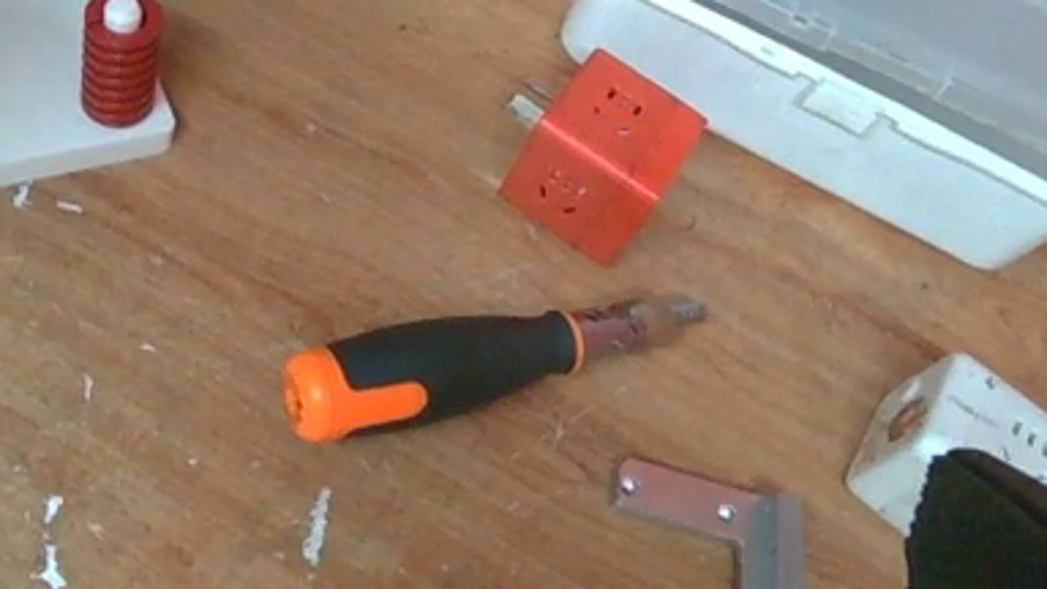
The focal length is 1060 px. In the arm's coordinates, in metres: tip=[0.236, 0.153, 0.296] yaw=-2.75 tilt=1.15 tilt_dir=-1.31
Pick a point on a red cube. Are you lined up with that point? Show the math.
Red cube: at (606, 151)
Spot straight below the gripper: below the picture
Gap right in the picture ≈ 0.140 m
Gap up in the picture ≈ 0.231 m
Picture right, in the arm's axes = (cos(yaw), sin(yaw)) = (cos(-2.75), sin(-2.75)) = (-0.924, -0.382)
Picture up, in the arm's axes = (-sin(yaw), cos(yaw)) = (0.382, -0.924)
Move = gap right * picture right + gap up * picture up = 0.140 * (-0.924, -0.382) + 0.231 * (0.382, -0.924) = (-0.041, -0.267) m
New position = tip + move = (0.236, 0.153) + (-0.041, -0.267) = (0.195, -0.114) m
Length of the move = sqrt((-0.041)^2 + (-0.267)^2) = 0.270 m
Lined up (within 0.02 m)? 0.270 >= 0.02, so no
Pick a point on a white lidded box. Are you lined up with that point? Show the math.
White lidded box: at (901, 23)
Spot straight below the gripper: below the picture
Gap right in the picture ≈ 0.261 m
Gap up in the picture ≈ 0.286 m
Picture right, in the arm's axes = (cos(yaw), sin(yaw)) = (cos(-2.75), sin(-2.75)) = (-0.924, -0.382)
Picture up, in the arm's axes = (-sin(yaw), cos(yaw)) = (0.382, -0.924)
Move = gap right * picture right + gap up * picture up = 0.261 * (-0.924, -0.382) + 0.286 * (0.382, -0.924) = (-0.132, -0.364) m
New position = tip + move = (0.236, 0.153) + (-0.132, -0.364) = (0.104, -0.211) m
Length of the move = sqrt((-0.132)^2 + (-0.364)^2) = 0.387 m
Lined up (within 0.02 m)? 0.387 >= 0.02, so no
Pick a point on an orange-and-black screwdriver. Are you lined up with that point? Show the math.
Orange-and-black screwdriver: at (456, 366)
Spot straight below the gripper: below the picture
Gap right in the picture ≈ 0.081 m
Gap up in the picture ≈ 0.141 m
Picture right, in the arm's axes = (cos(yaw), sin(yaw)) = (cos(-2.75), sin(-2.75)) = (-0.924, -0.382)
Picture up, in the arm's axes = (-sin(yaw), cos(yaw)) = (0.382, -0.924)
Move = gap right * picture right + gap up * picture up = 0.081 * (-0.924, -0.382) + 0.141 * (0.382, -0.924) = (-0.021, -0.161) m
New position = tip + move = (0.236, 0.153) + (-0.021, -0.161) = (0.215, -0.008) m
Length of the move = sqrt((-0.021)^2 + (-0.161)^2) = 0.162 m
Lined up (within 0.02 m)? 0.162 >= 0.02, so no
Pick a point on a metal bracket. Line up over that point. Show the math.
Metal bracket: at (712, 511)
Spot straight below the gripper: below the picture
Gap right in the picture ≈ 0.191 m
Gap up in the picture ≈ 0.106 m
Picture right, in the arm's axes = (cos(yaw), sin(yaw)) = (cos(-2.75), sin(-2.75)) = (-0.924, -0.382)
Picture up, in the arm's axes = (-sin(yaw), cos(yaw)) = (0.382, -0.924)
Move = gap right * picture right + gap up * picture up = 0.191 * (-0.924, -0.382) + 0.106 * (0.382, -0.924) = (-0.136, -0.171) m
New position = tip + move = (0.236, 0.153) + (-0.136, -0.171) = (0.100, -0.018) m
Length of the move = sqrt((-0.136)^2 + (-0.171)^2) = 0.218 m
Already lined up (within 0.02 m)? 0.218 >= 0.02, so no
